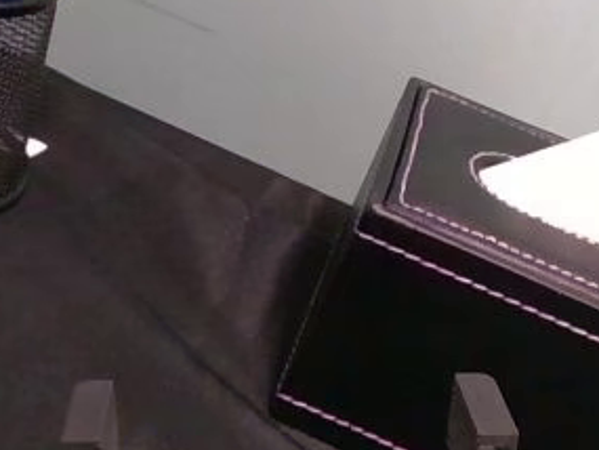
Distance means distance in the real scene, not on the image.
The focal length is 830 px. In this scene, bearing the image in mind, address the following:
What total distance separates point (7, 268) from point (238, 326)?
9.3cm

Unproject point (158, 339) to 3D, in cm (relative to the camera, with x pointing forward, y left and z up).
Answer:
(31.1, 5.3, -4.2)

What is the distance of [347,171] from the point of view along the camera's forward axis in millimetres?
728

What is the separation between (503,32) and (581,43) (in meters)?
0.06

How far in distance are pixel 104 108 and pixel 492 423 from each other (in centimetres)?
32.9

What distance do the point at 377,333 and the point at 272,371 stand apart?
0.06 m

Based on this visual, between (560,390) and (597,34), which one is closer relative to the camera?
(560,390)

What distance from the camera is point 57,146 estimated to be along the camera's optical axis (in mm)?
391

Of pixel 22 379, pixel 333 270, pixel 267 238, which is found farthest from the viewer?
pixel 267 238

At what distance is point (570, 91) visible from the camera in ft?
2.12

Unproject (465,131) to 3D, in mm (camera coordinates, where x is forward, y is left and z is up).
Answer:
(339, -66, 38)

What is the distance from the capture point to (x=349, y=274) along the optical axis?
272mm

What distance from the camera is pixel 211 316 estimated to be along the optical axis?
0.33 metres

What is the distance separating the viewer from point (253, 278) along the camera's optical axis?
36.4 centimetres

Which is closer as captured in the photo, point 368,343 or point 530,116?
point 368,343

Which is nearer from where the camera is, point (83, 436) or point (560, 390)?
point (83, 436)

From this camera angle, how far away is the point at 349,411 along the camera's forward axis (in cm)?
29.8

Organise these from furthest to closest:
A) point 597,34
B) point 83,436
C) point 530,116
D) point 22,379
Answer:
point 530,116 → point 597,34 → point 22,379 → point 83,436

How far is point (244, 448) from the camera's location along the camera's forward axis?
0.938 feet

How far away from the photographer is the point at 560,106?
65.4 centimetres

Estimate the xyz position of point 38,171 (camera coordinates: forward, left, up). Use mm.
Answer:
(369, 119, 24)

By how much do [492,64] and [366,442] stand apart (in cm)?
42.4

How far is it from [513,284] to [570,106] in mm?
433
